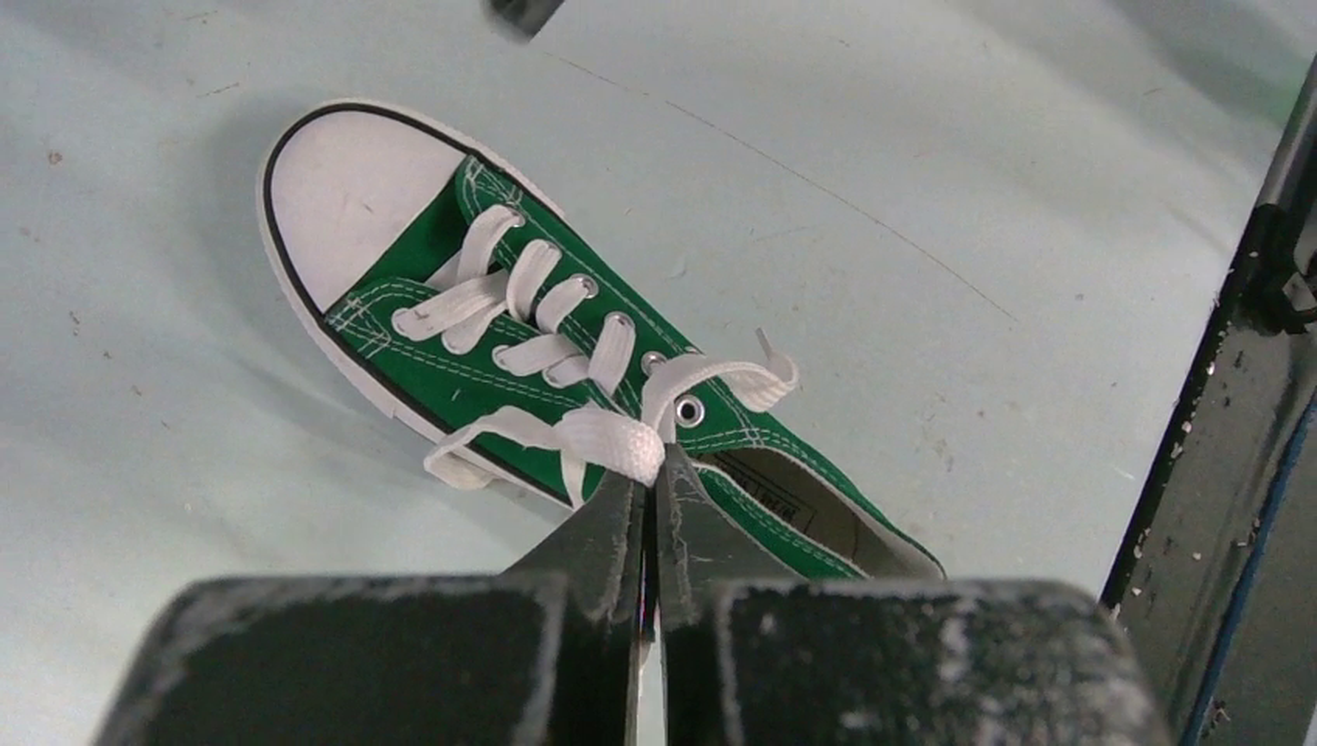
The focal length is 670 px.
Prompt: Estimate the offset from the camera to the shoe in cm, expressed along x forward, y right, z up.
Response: 20.5, -5.8, 1.7

